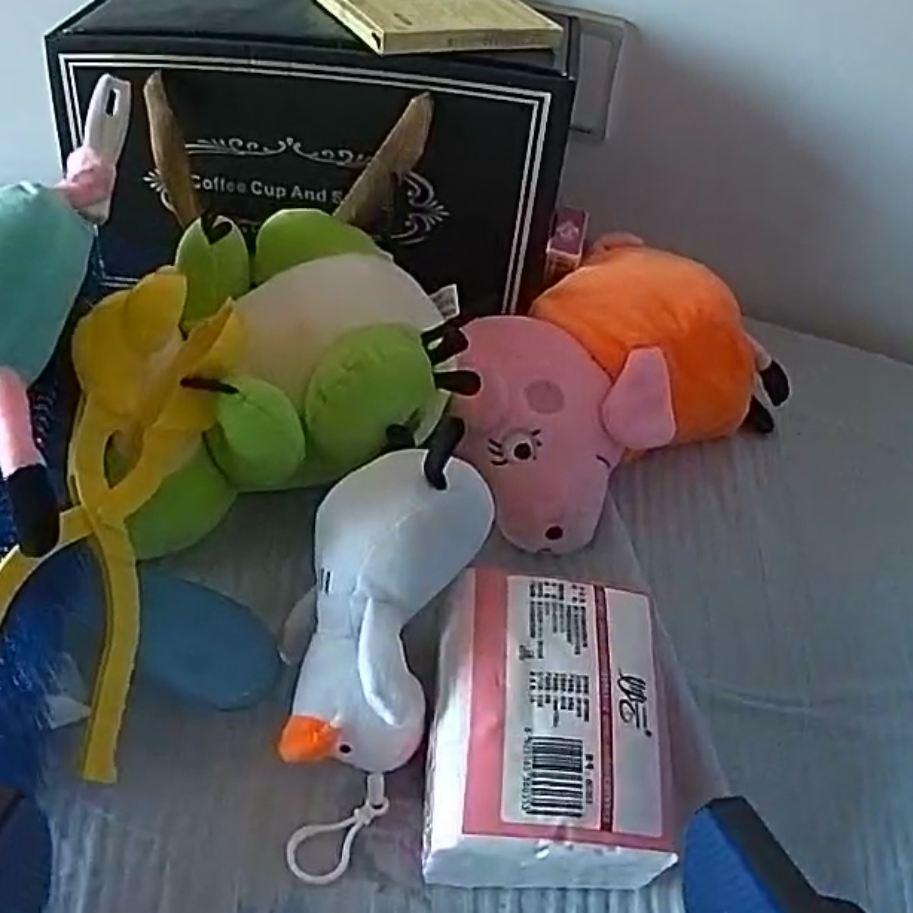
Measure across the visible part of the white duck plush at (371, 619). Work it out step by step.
Physical size ≈ 12.3 cm
Edges: (326, 759), (427, 449)
Size in the image = √((427 - 326)² + (759 - 449)²) = 326 px
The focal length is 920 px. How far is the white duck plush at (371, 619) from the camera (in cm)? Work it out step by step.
Depth = focal length × physical size / size in the image = 920 × 12.3 / 326 = 34.7 cm
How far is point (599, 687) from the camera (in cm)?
33.1
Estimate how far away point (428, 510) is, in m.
0.336
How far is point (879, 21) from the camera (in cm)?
40.3
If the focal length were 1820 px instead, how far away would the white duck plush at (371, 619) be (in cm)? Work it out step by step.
Depth = focal length × physical size / size in the image = 1820 × 12.3 / 326 = 68.7 cm
